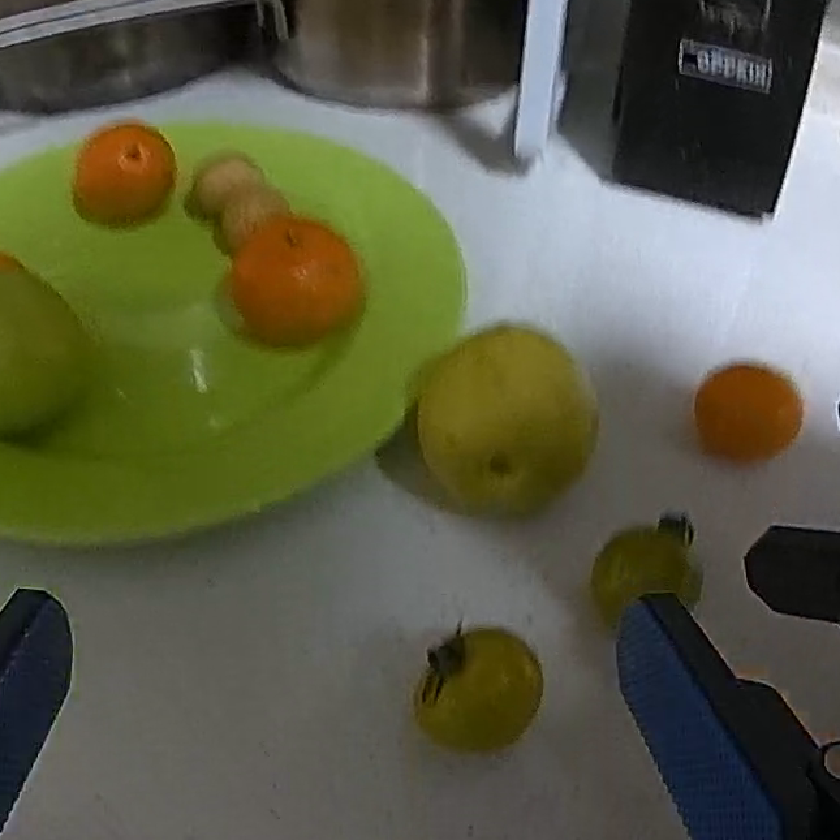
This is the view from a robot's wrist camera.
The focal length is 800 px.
Q: Assess: is the green apple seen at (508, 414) too wide for a finger spread of 2.8 cm?
Options: No | Yes
A: Yes
Q: Holding the camera still, in which sideways direction must the green plate seen at (197, 426) be moved to be centred in the image?
Options: left | right
A: right
Q: To end up at the green plate seen at (197, 426), should the green apple be nudged left or right?
Options: right | left
A: left
